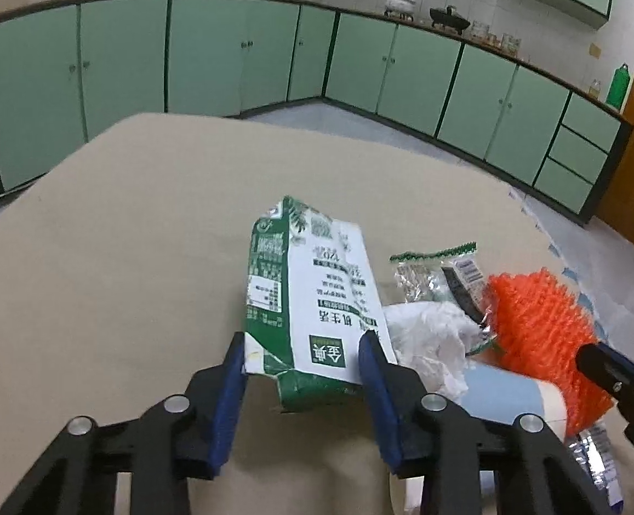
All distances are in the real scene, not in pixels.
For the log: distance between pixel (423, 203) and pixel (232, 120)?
27.0 cm
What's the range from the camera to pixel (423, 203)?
32.0 cm
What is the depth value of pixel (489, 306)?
19.2 cm
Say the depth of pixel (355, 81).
215.7 cm
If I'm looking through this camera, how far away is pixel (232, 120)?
41.2 cm
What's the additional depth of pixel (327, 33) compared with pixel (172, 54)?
75.1 cm
